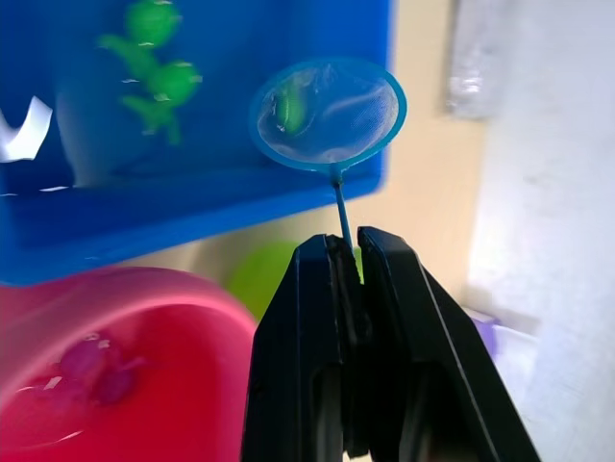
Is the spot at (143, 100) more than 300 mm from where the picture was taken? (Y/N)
N
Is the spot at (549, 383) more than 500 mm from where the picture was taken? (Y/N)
Y
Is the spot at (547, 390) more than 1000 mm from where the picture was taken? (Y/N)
N
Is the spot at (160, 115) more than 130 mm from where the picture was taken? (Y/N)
Y
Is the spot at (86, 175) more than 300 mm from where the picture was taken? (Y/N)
N
